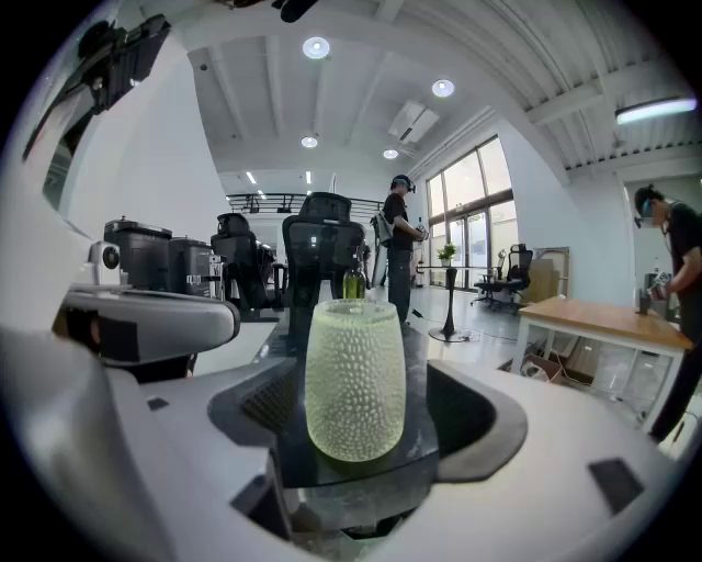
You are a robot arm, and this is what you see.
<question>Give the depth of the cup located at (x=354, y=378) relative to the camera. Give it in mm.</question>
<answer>83 mm</answer>
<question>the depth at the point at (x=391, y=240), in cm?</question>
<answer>161.5 cm</answer>
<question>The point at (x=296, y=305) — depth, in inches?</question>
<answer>40.1 in</answer>
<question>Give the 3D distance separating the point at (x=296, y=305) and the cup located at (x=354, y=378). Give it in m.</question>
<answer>1.010 m</answer>
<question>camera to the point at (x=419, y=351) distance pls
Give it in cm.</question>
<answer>28.0 cm</answer>
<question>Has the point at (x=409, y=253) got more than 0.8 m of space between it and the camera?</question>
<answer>yes</answer>
